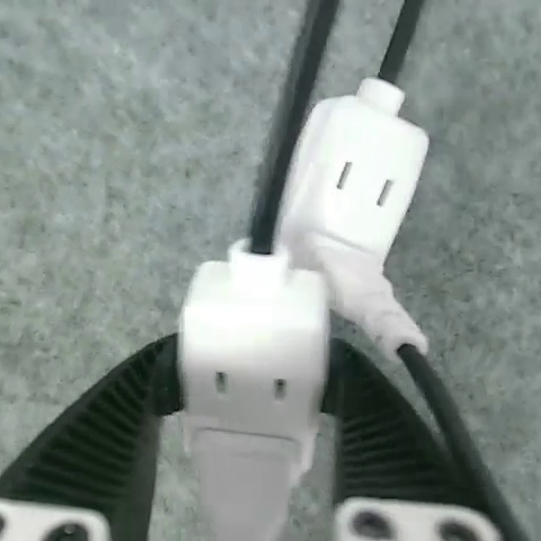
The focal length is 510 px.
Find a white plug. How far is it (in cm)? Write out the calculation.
Location: (356, 163)
Edges: (352, 320), (353, 96)
Span in pixels = √((353 - 352)² + (320 - 96)²) = 224 px
Physical span ≈ 5.4 cm
Depth = focal length × physical span / span in pixels = 510 × 5.4 / 224 = 12.3 cm
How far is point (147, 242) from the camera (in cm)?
14.3
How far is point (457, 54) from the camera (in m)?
0.154
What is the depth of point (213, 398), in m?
0.112
